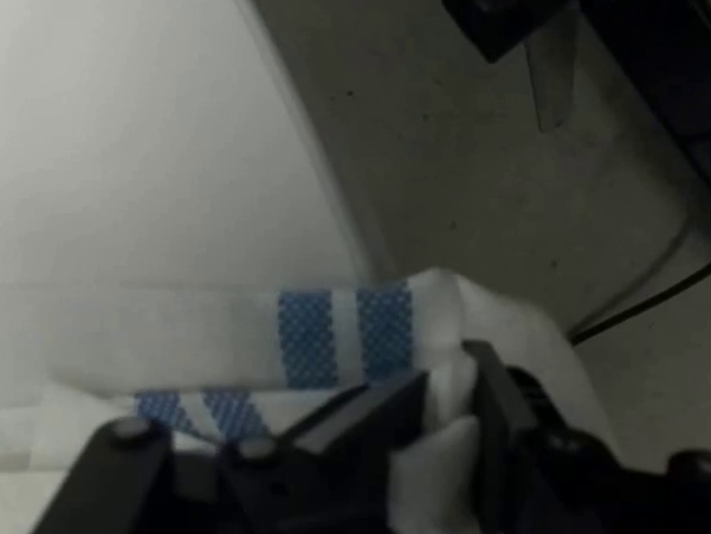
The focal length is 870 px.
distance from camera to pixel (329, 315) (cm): 17
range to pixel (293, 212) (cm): 17
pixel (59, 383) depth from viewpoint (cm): 19
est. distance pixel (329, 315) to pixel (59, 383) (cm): 7
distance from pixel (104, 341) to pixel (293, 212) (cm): 5
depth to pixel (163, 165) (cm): 18
